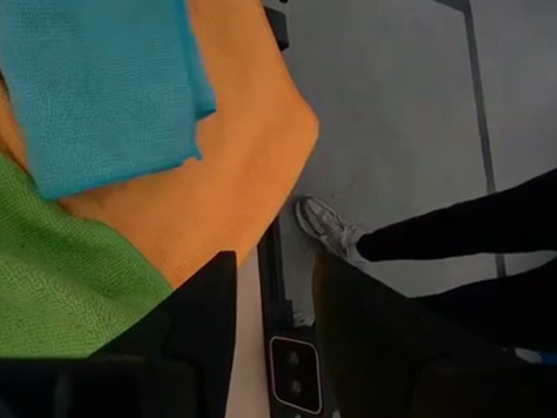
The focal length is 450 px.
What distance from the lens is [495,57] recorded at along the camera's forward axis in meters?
2.174

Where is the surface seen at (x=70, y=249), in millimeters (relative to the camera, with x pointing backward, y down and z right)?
(-216, 20, -104)

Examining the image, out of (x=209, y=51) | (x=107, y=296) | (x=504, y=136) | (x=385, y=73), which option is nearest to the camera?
(x=107, y=296)

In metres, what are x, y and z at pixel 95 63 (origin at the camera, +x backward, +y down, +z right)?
(-0.223, -0.076, -0.096)

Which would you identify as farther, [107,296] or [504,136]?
[504,136]

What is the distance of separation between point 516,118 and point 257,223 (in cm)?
228.7

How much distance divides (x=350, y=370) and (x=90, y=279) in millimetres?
167

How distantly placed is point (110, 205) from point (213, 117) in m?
0.093

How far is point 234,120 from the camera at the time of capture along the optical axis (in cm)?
30.7

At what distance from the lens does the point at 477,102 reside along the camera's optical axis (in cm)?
205.1

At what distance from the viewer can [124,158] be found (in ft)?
0.736

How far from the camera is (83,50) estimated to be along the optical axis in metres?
0.221

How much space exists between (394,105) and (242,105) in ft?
4.934

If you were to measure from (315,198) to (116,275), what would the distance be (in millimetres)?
1200

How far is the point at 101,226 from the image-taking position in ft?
0.729

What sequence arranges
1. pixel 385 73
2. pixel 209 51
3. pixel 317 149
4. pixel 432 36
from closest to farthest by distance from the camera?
pixel 209 51, pixel 317 149, pixel 385 73, pixel 432 36

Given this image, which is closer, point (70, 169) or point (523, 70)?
point (70, 169)

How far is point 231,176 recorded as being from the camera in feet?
0.990

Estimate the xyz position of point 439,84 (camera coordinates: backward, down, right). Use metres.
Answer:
(-1.892, -0.518, 0.663)

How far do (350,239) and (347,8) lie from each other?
85.0 centimetres

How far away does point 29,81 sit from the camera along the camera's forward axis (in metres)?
0.206

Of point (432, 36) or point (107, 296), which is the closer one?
point (107, 296)

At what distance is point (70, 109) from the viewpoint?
21.4cm
